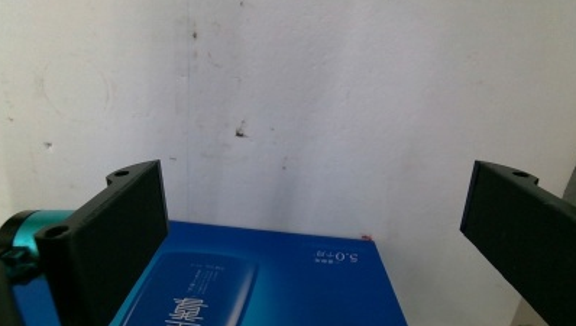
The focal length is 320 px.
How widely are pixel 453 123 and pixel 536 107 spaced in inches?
2.35

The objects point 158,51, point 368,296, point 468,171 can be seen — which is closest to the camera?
point 368,296

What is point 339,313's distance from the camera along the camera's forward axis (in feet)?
0.604

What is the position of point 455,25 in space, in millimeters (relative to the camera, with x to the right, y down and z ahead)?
(115, -95, 216)

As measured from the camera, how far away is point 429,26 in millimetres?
217

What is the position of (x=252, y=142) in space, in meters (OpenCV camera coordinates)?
(-0.028, -0.016, 0.247)

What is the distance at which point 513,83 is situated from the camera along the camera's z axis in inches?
8.92

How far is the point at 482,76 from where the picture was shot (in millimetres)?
226

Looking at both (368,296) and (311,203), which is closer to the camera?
(368,296)

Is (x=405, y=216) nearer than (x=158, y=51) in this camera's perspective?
No

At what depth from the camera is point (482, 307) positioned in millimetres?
290

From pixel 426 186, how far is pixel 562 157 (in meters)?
0.104

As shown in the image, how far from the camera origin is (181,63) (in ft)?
0.754

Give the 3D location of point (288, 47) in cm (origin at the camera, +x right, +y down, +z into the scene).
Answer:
(0.0, -8.2, 22.4)

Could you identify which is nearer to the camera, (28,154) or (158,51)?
(158,51)

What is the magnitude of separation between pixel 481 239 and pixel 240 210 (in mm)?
200

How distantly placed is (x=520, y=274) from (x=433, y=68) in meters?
0.181

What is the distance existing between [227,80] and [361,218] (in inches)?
6.07

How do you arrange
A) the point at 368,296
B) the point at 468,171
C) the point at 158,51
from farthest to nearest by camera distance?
the point at 468,171
the point at 158,51
the point at 368,296

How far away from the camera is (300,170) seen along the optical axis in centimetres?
25.3

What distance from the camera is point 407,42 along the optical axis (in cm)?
22.1

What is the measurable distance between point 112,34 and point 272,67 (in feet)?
0.387

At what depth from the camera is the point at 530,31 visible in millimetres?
216
